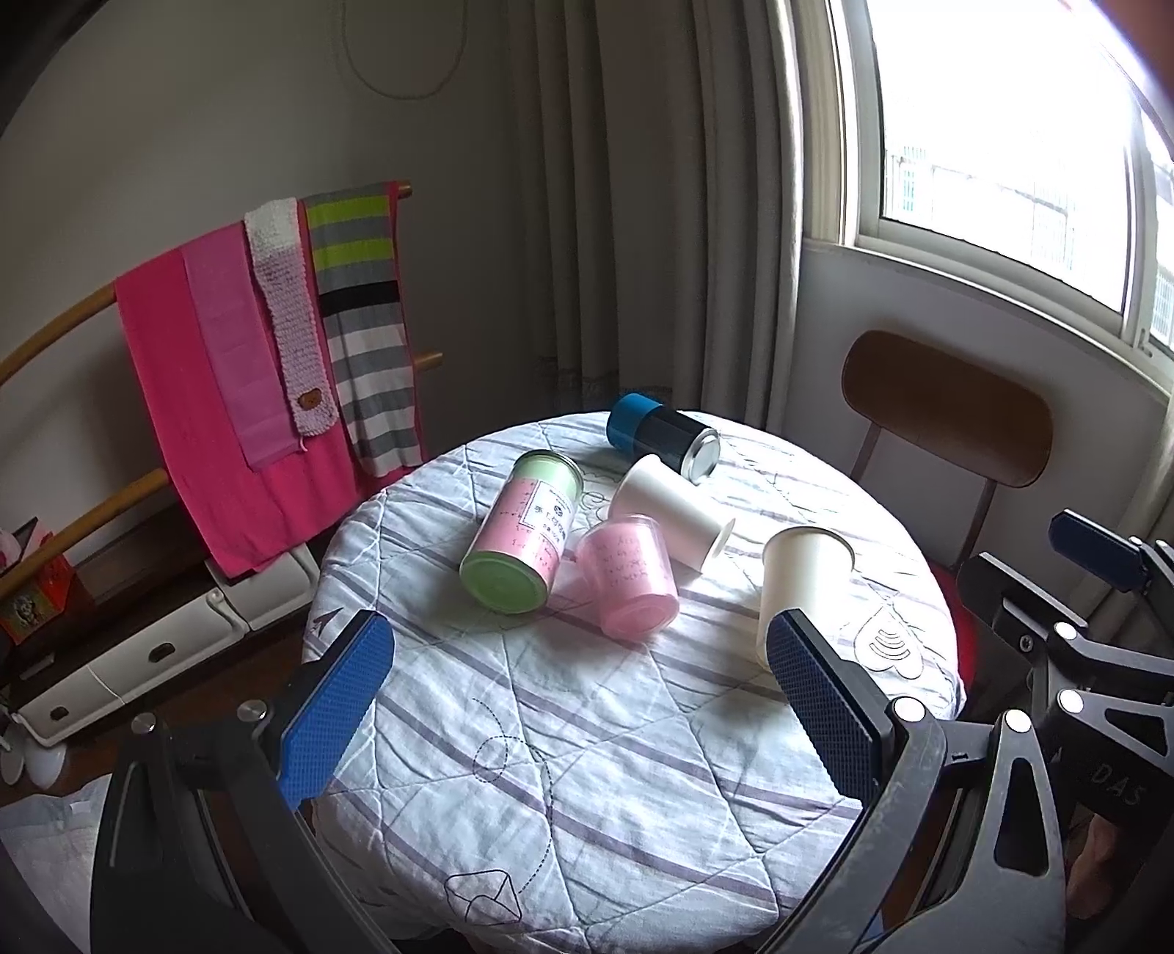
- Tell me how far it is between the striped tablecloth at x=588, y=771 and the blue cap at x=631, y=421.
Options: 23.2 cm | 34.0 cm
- 34.0 cm
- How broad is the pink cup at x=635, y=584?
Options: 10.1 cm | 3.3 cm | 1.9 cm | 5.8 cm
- 5.8 cm
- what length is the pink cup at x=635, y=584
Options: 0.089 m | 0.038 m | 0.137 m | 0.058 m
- 0.089 m
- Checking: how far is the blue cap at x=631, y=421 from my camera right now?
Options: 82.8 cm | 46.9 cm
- 46.9 cm
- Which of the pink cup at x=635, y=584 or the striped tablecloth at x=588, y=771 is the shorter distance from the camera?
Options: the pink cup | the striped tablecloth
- the striped tablecloth
